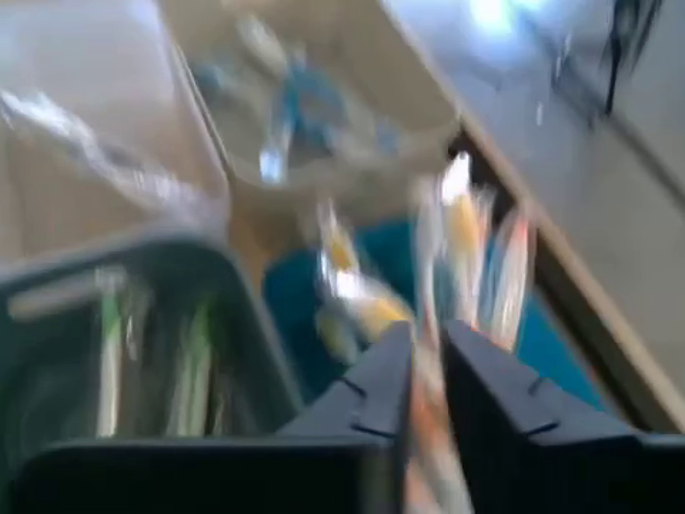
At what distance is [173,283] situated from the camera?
0.232 meters

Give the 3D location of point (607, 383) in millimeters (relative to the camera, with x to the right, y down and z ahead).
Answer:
(163, 78, 268)

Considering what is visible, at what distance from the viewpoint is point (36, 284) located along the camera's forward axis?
208 millimetres

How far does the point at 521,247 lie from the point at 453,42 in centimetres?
176.4

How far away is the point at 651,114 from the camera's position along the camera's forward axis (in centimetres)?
164.8

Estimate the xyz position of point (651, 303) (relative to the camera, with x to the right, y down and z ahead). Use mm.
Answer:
(904, 136, 1259)

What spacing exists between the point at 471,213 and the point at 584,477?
199 mm

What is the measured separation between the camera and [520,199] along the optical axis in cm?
32.0

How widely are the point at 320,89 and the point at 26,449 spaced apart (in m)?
0.263

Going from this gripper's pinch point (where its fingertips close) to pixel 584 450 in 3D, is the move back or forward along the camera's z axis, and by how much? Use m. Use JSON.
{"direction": "back", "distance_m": 0.062}

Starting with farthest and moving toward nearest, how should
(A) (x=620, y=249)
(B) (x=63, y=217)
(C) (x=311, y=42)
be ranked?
1. (A) (x=620, y=249)
2. (C) (x=311, y=42)
3. (B) (x=63, y=217)

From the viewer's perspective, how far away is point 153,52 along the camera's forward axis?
0.338m

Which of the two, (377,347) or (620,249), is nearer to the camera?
(377,347)

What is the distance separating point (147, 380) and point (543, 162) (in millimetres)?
1520

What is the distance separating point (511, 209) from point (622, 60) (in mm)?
1555

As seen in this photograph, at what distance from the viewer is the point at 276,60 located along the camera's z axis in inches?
13.07

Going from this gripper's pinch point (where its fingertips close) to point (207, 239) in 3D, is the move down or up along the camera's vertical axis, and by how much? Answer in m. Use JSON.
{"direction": "up", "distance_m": 0.026}

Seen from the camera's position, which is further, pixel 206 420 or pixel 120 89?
pixel 120 89

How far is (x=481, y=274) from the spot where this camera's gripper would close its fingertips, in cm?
13.1

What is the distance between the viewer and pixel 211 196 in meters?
0.255

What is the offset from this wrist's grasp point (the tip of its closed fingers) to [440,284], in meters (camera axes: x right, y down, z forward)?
(0.028, -0.004, 0.124)

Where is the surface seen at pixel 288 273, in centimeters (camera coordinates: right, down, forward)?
(-2.6, 0.8, 23.5)

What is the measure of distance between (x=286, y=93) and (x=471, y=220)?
175 mm

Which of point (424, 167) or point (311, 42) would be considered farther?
point (311, 42)

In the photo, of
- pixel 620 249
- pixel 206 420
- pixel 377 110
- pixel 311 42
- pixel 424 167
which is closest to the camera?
pixel 206 420

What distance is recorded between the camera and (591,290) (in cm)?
28.9

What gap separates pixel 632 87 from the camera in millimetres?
1716
